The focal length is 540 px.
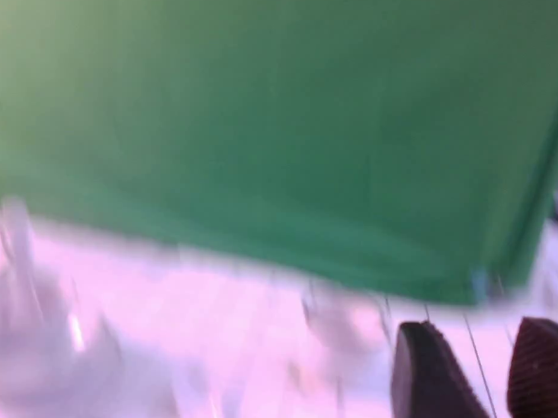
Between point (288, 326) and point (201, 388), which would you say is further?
point (288, 326)

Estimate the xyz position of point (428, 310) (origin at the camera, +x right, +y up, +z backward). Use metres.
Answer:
(0.192, -0.130, -0.698)

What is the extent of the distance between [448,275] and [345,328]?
222 mm

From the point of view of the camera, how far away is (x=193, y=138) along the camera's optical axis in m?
0.680

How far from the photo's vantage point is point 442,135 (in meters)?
0.636

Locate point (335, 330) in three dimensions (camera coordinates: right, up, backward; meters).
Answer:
(0.053, -0.115, -0.514)

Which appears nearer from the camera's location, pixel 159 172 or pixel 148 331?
pixel 148 331

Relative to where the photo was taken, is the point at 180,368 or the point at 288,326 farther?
the point at 288,326

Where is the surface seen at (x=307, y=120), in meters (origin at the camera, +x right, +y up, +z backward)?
(0.034, 0.106, -0.653)

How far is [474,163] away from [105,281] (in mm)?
457

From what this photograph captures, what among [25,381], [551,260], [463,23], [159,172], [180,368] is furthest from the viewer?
[551,260]

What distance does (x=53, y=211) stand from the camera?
2.414 ft

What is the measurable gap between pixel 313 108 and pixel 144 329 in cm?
31.5

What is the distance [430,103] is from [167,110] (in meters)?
0.314

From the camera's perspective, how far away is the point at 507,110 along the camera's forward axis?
2.031 ft

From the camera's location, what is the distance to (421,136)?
2.097 ft

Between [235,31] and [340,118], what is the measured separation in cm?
15.8

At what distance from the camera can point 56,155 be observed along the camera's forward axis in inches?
28.14

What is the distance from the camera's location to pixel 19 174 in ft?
2.395

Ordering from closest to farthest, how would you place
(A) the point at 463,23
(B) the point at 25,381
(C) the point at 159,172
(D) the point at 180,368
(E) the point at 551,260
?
(B) the point at 25,381 → (D) the point at 180,368 → (A) the point at 463,23 → (C) the point at 159,172 → (E) the point at 551,260

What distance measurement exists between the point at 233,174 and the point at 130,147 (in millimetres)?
138

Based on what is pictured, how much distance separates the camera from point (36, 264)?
0.665 m

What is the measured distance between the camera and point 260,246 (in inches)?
27.75
